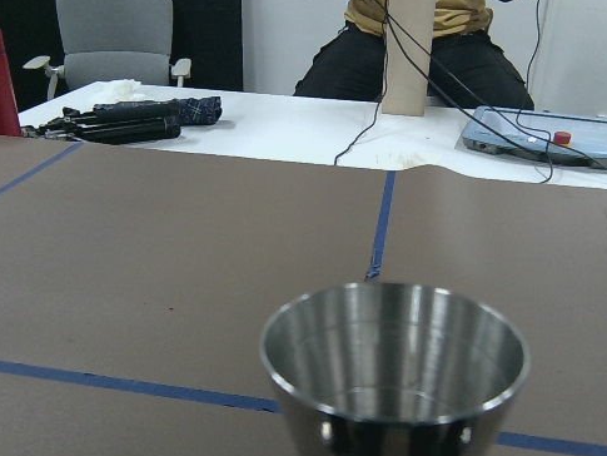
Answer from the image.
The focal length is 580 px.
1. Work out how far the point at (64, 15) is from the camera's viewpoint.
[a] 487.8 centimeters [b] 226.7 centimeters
b
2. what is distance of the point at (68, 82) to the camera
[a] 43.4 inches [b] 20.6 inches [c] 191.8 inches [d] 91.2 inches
d
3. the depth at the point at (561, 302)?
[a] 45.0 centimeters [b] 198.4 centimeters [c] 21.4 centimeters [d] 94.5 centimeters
a
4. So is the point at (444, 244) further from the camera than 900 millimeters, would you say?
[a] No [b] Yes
a
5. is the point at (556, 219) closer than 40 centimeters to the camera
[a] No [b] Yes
a
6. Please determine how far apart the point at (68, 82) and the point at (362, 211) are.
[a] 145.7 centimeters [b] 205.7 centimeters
b
